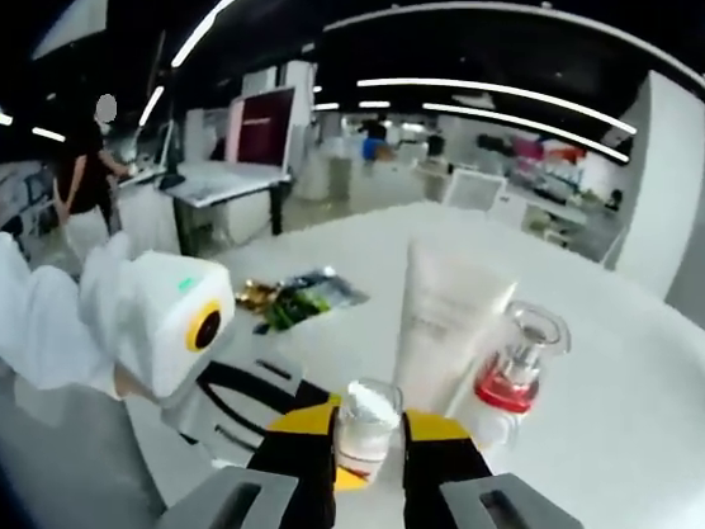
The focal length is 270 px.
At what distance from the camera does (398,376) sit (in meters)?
0.168

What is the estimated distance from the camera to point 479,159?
3.594 meters

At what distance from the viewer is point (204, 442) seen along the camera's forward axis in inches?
4.14

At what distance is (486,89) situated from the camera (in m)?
3.136

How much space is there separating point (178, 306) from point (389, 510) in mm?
206

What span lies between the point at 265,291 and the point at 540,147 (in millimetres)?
4468

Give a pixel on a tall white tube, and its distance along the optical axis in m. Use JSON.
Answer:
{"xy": [448, 325], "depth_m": 0.135}

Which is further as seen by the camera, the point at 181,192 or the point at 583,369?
the point at 181,192

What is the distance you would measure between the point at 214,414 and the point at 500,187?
2.009 meters

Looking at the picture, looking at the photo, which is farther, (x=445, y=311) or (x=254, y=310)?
(x=254, y=310)

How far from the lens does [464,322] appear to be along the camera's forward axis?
12.9cm

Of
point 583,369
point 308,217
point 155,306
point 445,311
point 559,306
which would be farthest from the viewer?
point 308,217

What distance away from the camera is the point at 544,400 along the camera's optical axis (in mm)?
231

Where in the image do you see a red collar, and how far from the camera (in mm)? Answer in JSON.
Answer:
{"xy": [505, 390], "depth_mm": 114}

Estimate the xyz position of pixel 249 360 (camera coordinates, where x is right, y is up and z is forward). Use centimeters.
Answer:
(-6.9, -6.2, 15.9)

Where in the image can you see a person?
(84, 184)

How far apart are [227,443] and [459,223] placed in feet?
2.941

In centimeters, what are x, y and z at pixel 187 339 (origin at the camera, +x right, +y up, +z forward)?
(-7.3, -3.1, 9.9)

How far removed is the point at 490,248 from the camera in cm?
68.0

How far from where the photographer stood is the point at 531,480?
14.5 centimetres
